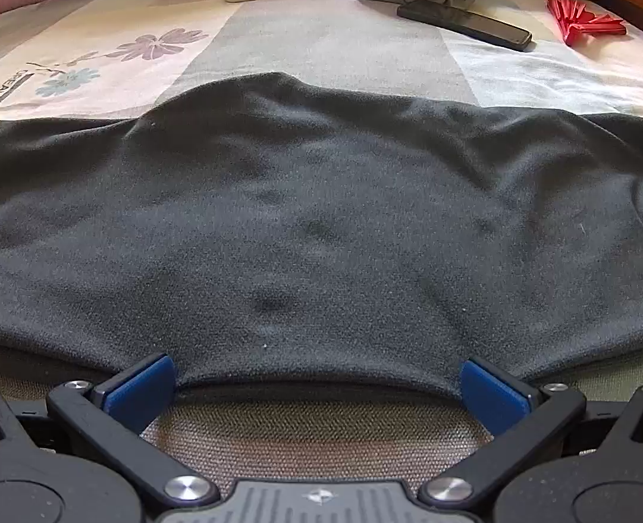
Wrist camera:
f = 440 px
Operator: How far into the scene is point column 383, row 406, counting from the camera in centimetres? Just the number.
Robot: 14.6
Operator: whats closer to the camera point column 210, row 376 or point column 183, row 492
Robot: point column 183, row 492
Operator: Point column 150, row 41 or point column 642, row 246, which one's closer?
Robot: point column 642, row 246
